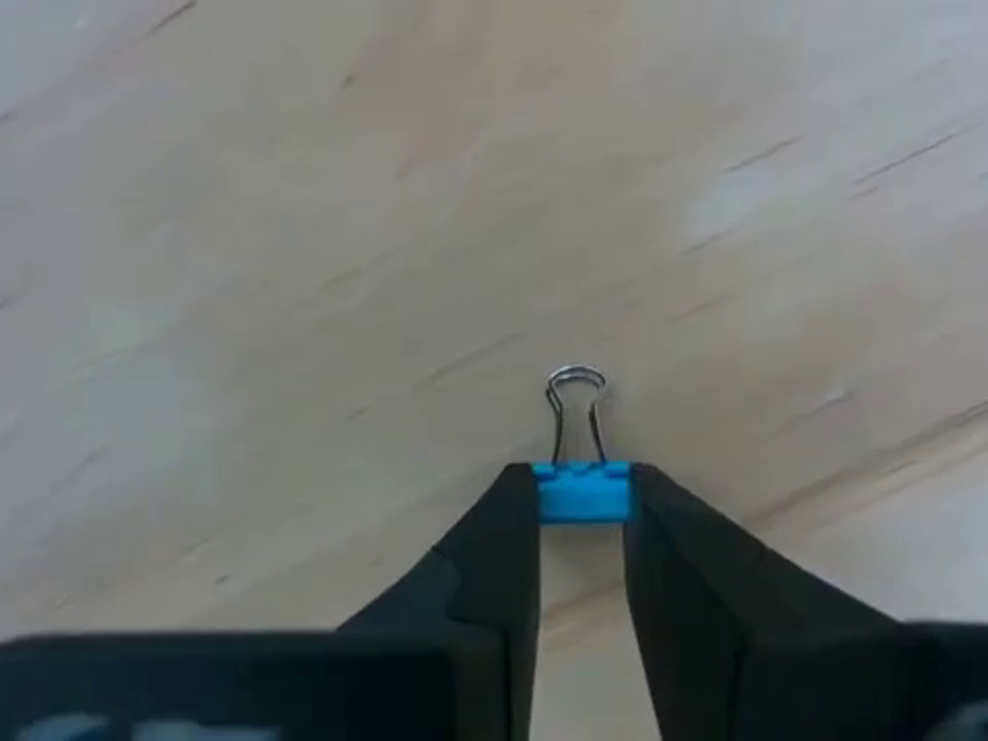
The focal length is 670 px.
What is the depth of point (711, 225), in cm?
9.3
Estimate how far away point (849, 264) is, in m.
0.096
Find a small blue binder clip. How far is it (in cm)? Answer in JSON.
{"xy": [581, 492], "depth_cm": 10.1}
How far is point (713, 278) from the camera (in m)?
0.096
